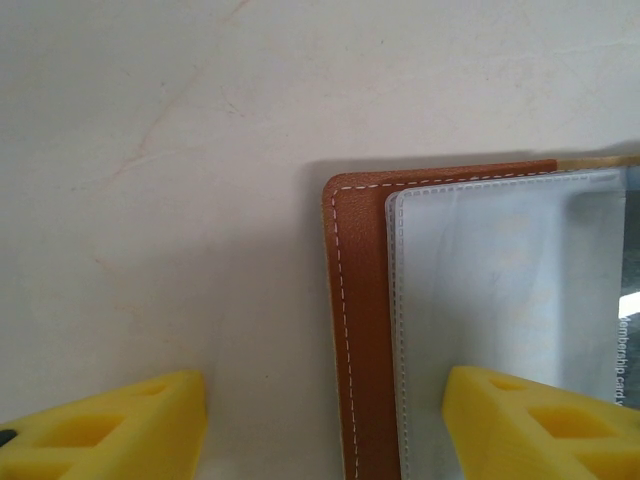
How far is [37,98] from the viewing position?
8.4cm

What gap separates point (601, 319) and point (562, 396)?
0.112ft

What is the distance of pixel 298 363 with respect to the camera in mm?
94

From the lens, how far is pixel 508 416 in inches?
2.58

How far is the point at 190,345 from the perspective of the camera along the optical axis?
9.1 centimetres

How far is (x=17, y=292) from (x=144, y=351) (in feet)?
0.100

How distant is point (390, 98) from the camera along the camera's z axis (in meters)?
0.092

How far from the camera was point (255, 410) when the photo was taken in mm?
94

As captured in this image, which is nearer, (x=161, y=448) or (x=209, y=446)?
(x=161, y=448)

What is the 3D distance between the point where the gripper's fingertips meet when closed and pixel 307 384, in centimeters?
0.5

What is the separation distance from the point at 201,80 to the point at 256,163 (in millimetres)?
22

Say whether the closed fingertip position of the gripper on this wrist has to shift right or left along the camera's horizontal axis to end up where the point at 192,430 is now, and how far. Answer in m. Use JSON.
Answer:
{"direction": "left", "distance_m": 0.029}

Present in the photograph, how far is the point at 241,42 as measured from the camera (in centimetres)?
8.7

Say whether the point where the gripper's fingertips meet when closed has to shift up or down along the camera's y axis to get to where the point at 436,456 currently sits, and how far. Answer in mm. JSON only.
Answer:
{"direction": "down", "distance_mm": 18}

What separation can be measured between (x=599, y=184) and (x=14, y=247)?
0.437ft

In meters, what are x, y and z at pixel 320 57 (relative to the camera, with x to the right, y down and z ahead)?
(0.000, -0.042, 0.089)

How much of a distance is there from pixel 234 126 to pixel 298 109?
1.5cm

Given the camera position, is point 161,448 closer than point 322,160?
Yes

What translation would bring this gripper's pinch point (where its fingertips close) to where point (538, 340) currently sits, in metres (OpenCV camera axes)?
(0.051, -0.011, 0.000)

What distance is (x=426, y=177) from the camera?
0.291 ft

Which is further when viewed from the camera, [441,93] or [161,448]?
[441,93]

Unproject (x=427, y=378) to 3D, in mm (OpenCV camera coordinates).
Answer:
(25, 32, 91)

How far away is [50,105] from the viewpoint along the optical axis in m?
0.084

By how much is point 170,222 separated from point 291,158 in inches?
1.22

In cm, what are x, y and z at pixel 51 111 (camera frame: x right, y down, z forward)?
(-5.8, -2.8, 8.4)
